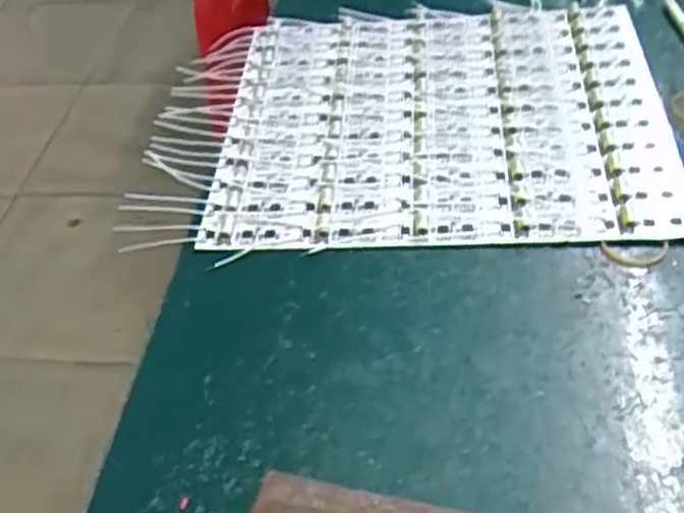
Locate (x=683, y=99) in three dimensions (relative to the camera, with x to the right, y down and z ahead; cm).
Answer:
(17.6, -8.1, 38.6)

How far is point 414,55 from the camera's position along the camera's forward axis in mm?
418

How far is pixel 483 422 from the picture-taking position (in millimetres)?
278

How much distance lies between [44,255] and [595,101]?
3.899ft

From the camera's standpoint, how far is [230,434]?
28.7cm

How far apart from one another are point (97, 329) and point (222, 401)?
996 mm

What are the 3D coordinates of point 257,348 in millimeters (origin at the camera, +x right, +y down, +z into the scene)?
(-35, 38, 311)

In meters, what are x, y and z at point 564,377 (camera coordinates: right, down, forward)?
(0.085, 0.046, 0.288)

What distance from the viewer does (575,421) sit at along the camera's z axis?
275 millimetres

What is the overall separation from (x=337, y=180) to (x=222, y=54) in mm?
132

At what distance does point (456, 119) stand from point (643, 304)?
5.35 inches

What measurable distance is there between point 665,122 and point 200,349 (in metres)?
0.25

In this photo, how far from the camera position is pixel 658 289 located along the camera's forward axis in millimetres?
309

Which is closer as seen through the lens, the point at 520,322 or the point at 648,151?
the point at 520,322

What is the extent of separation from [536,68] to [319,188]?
0.14m

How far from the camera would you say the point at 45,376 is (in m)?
1.27

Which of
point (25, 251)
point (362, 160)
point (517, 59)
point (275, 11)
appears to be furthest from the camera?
point (25, 251)

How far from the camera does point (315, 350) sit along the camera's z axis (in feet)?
1.01

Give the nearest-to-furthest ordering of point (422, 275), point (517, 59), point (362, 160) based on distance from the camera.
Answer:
1. point (422, 275)
2. point (362, 160)
3. point (517, 59)

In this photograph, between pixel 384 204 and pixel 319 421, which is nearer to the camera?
pixel 319 421

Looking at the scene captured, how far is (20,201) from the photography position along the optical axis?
4.872 ft

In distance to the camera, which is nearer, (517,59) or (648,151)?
(648,151)

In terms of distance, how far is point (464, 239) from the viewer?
13.24 inches
